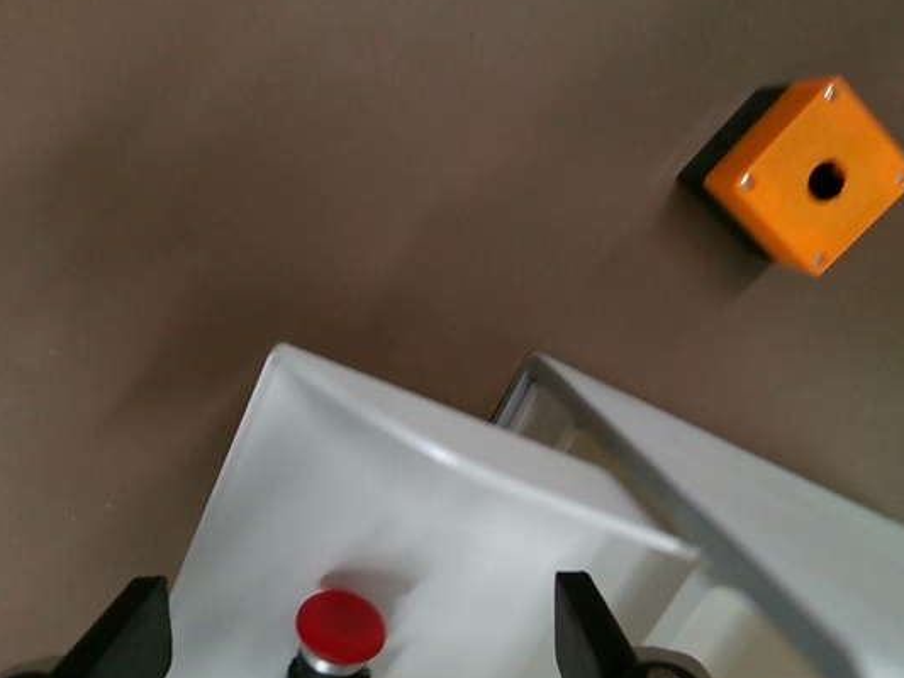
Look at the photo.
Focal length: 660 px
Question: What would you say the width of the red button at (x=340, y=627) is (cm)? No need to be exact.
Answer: 4 cm

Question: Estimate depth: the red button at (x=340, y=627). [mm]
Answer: 281 mm

